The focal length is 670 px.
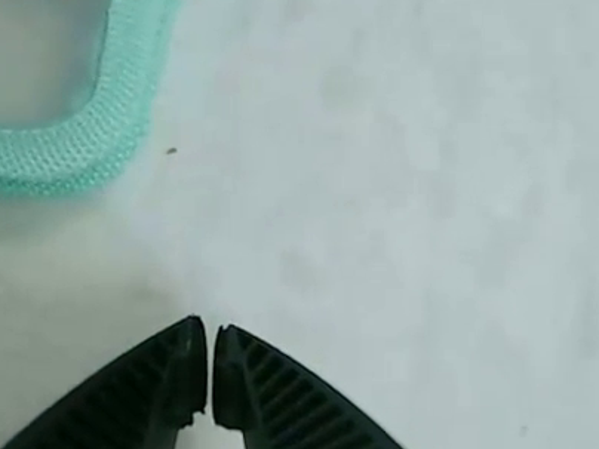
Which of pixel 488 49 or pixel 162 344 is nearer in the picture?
pixel 162 344

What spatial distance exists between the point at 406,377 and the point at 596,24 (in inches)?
3.89

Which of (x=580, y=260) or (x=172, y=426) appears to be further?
(x=580, y=260)

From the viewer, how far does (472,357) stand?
0.15 metres

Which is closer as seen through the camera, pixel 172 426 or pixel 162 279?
pixel 172 426

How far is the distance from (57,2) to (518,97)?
11.2 centimetres

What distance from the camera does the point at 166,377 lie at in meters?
0.11

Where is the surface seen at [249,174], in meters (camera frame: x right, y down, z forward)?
(-0.012, -0.012, 0.156)

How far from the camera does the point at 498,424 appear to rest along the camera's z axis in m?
0.15

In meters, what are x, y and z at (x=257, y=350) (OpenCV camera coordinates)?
(-0.008, 0.023, 0.121)

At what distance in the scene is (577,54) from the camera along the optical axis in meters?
0.17

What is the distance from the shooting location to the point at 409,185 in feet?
0.52

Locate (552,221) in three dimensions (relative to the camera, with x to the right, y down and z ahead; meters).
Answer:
(0.059, -0.001, 0.161)

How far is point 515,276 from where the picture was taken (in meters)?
0.16

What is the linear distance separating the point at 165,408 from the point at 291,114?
7.9cm

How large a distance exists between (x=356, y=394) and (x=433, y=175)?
5.4 cm

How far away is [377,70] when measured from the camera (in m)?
0.16

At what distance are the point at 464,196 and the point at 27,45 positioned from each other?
0.11 meters

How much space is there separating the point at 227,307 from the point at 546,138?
8.6cm

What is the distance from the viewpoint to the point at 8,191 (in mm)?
145

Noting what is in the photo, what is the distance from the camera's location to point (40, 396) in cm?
14.0
